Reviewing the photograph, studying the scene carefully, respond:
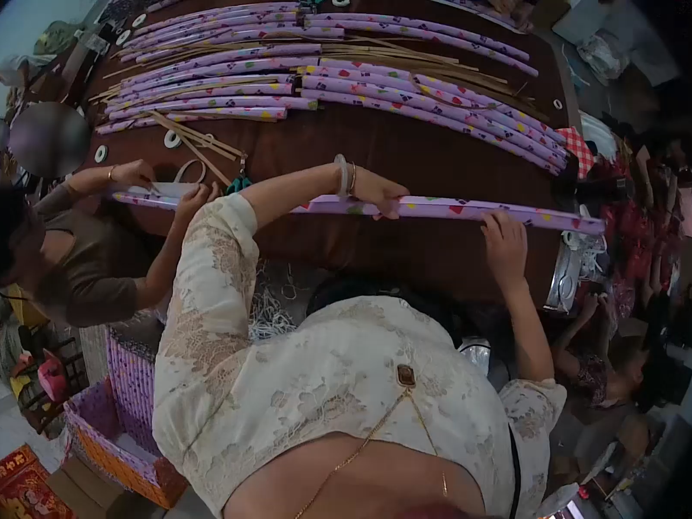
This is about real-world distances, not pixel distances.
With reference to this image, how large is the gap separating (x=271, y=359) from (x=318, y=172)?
10.10 inches

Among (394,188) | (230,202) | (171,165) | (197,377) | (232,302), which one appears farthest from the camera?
(171,165)

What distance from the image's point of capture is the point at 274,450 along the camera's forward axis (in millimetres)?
136

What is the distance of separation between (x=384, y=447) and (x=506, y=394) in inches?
11.27

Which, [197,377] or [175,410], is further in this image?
[197,377]

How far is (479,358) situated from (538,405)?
0.611m

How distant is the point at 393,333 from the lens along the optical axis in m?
0.279

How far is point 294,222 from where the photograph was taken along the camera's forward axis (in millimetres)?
599

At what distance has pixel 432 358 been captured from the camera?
0.849ft

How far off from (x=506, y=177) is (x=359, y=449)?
103.4cm

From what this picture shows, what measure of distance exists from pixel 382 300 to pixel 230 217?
0.243 metres

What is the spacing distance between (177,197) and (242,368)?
0.558 metres

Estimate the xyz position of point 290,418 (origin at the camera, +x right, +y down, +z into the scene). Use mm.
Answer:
(-37, 112, 160)

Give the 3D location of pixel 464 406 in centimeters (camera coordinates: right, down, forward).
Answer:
(11.7, 13.8, 20.8)

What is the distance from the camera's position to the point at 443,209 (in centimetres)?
42.1

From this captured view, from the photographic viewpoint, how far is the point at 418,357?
10.23 inches

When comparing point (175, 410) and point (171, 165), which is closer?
point (175, 410)

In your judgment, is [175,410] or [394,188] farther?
[394,188]

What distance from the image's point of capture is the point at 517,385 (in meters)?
0.324

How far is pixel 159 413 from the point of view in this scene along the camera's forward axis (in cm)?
12.8

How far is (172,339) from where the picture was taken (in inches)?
7.14

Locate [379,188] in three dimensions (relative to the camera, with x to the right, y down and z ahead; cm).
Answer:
(5.2, -10.9, 39.8)

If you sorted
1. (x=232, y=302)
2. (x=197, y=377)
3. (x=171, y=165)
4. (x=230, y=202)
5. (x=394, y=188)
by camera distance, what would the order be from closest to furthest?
(x=197, y=377)
(x=232, y=302)
(x=230, y=202)
(x=394, y=188)
(x=171, y=165)
